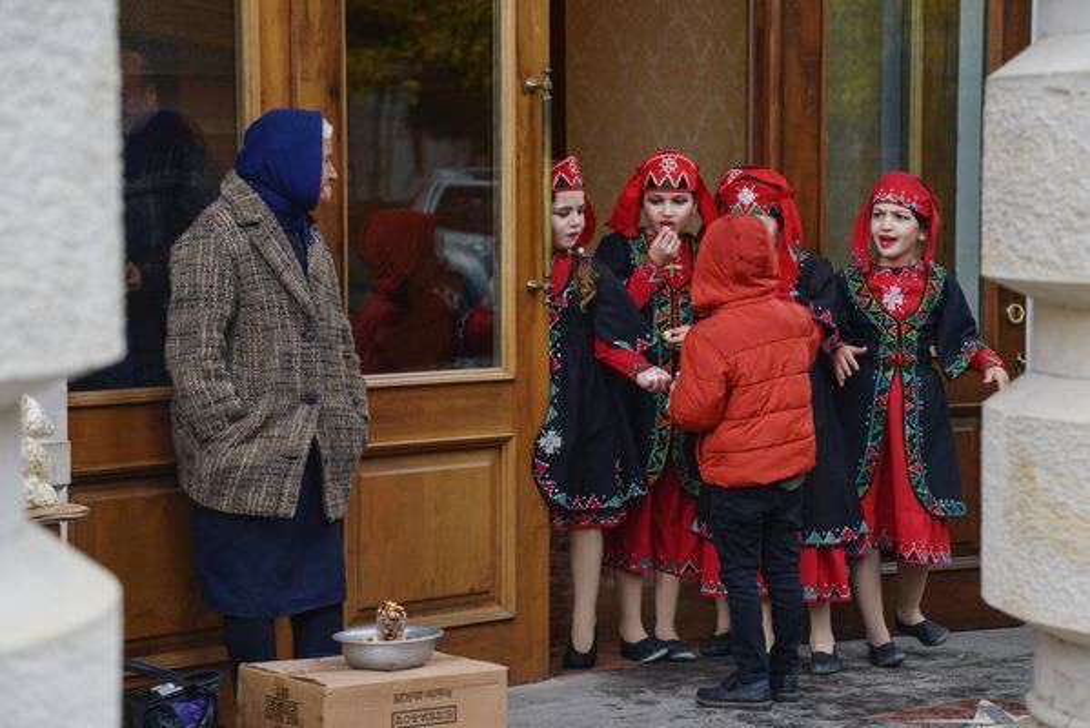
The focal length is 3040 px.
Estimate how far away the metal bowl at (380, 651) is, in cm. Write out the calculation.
Edge pixels: (334, 638), (443, 635)
Physical size ~ 25.2 cm
Apparent size = sqrt((443 - 334)**2 + (638 - 635)**2) = 109 px
Depth = focal length * physical size / apparent size = 3040 * 25.2 / 109 = 702.8 cm
